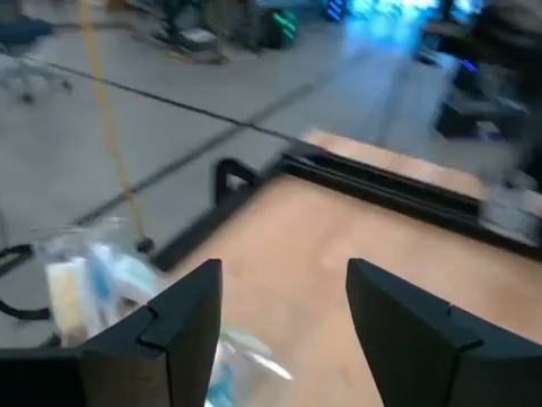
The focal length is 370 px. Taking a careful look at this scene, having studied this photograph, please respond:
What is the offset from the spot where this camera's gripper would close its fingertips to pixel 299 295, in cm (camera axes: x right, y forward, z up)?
(2.5, 25.9, -7.2)

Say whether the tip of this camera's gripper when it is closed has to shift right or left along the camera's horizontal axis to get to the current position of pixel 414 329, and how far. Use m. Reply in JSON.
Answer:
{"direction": "right", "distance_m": 0.024}

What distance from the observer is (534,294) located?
397 millimetres

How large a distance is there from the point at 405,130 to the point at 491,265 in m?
2.62

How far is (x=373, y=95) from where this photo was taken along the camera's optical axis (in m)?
3.44

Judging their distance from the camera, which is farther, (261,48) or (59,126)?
(261,48)

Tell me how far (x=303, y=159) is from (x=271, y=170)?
0.06 m

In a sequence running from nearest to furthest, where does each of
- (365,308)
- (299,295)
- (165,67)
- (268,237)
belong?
(365,308) → (299,295) → (268,237) → (165,67)

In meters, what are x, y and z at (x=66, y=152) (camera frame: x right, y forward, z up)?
(-1.282, 2.205, 0.322)

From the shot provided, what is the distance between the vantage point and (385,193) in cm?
50.7

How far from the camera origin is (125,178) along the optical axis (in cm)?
202.4

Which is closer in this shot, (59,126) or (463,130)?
(59,126)

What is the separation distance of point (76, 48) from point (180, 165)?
8.970 ft

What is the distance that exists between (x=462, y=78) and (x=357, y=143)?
322.7 centimetres

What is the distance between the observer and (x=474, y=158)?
8.429 ft

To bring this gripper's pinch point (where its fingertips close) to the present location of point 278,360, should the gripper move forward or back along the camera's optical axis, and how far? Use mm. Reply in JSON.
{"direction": "forward", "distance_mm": 199}

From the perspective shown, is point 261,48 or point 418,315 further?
point 261,48

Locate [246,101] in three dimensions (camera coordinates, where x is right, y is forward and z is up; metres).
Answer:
(-0.212, 3.121, 0.871)

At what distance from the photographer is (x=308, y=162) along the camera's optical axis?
55.9cm

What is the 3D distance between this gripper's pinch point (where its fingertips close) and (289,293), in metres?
0.27

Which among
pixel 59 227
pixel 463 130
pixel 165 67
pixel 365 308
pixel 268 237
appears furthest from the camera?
pixel 165 67

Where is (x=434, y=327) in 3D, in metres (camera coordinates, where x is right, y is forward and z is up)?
(0.029, 0.066, -0.022)

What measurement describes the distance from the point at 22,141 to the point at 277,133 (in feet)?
5.58

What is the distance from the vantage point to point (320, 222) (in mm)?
469

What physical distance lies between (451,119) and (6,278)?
9.537 ft

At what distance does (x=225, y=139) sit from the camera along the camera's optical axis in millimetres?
2504

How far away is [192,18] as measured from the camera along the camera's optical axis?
419.4 centimetres
